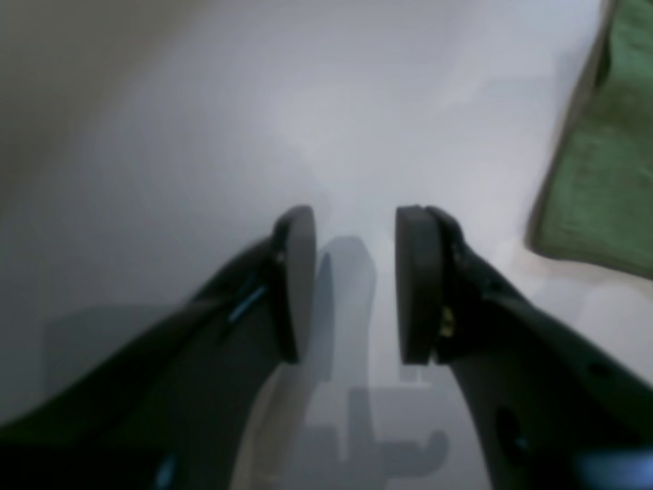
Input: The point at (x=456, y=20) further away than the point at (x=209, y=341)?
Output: yes
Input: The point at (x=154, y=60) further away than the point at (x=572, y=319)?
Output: yes
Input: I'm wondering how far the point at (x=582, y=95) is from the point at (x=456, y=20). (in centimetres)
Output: 5.9 cm
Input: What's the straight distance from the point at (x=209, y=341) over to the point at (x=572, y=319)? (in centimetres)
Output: 13.2 cm
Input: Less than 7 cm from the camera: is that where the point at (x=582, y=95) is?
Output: no
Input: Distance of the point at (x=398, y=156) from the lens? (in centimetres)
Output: 14.3 cm
